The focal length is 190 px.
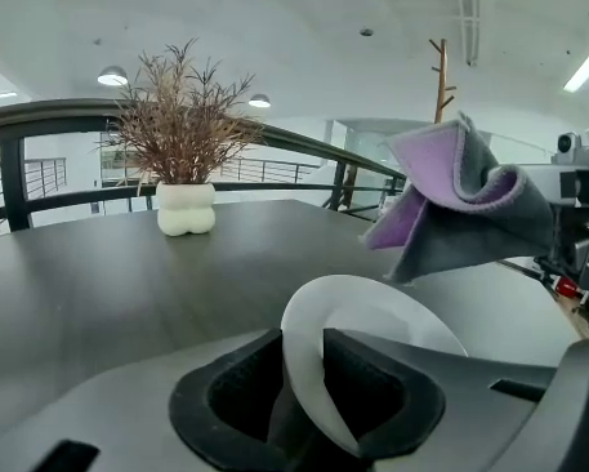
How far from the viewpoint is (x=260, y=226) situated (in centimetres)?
40.0

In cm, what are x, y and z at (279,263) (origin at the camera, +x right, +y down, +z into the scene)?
(-2.1, 3.7, 25.9)

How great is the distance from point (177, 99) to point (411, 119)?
426.6 centimetres

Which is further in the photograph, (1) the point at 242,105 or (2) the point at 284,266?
(1) the point at 242,105

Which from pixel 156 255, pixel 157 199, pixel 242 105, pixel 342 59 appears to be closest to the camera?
pixel 156 255

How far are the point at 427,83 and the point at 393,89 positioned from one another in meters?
0.674

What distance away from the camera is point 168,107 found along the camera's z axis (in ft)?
0.683

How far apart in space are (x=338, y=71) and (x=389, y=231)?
511.1 cm

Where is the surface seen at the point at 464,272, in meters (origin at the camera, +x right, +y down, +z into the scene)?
(0.316, 0.070, 0.287)

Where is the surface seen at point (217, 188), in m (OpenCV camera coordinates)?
(-0.272, -0.164, 0.652)

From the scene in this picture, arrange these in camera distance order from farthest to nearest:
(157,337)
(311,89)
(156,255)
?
(311,89) > (156,255) > (157,337)

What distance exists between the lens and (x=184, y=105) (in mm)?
213

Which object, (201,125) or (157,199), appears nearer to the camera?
(201,125)

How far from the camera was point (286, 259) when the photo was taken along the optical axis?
0.273 meters

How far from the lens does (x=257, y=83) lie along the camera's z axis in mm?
4587

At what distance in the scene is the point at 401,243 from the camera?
180 mm

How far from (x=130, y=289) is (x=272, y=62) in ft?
18.432

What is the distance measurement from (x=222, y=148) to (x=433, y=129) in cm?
27.2

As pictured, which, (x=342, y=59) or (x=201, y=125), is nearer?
(x=201, y=125)

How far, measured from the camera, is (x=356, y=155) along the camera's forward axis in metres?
1.246

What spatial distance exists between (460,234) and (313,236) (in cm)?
26.1

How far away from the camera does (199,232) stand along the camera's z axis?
31.4cm

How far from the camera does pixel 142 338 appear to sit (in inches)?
4.59
